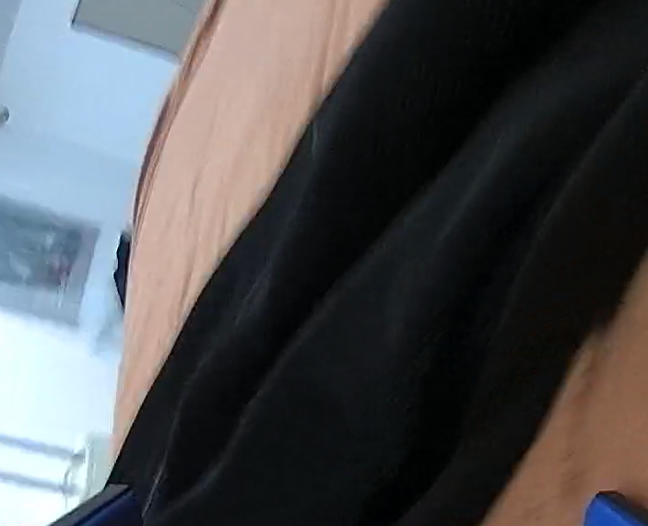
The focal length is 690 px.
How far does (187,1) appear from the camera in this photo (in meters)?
3.13

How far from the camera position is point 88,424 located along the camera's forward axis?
2.15 m

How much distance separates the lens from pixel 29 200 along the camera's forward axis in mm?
2985

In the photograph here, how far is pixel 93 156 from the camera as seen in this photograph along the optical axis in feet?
11.55

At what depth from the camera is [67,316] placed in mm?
2517

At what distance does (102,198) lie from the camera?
3260mm

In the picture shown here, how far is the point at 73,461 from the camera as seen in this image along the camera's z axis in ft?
5.74

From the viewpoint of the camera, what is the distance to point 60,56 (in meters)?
3.25
